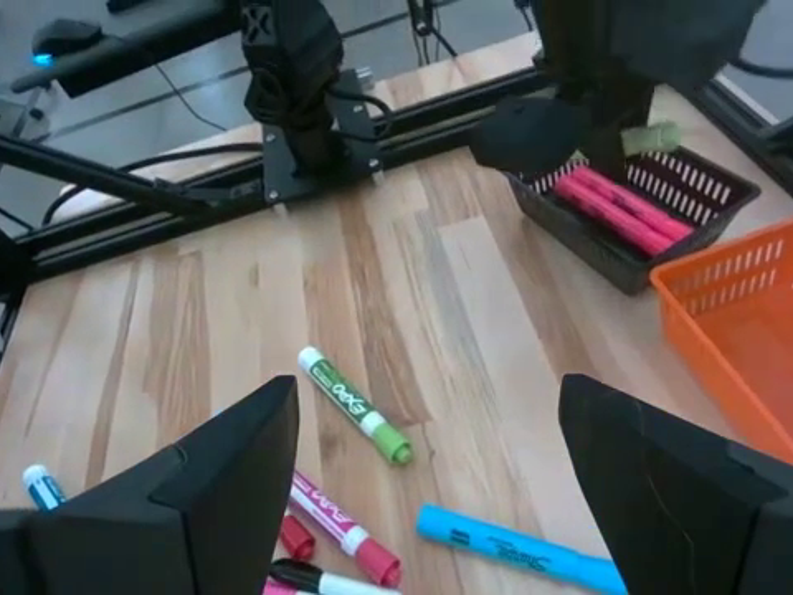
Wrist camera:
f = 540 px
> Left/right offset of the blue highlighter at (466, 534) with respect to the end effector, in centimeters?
right by 4.0 cm
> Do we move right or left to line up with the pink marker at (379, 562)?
left
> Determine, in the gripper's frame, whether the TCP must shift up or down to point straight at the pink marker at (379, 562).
down
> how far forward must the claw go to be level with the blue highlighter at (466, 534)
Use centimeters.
14.7 cm
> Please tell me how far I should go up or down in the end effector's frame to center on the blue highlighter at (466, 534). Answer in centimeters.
down by 18.1 cm
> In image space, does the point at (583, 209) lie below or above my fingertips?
above
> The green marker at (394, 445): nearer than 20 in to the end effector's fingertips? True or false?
true
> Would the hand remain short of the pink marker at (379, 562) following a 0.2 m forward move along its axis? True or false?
false
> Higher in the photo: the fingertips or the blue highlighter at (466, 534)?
the fingertips
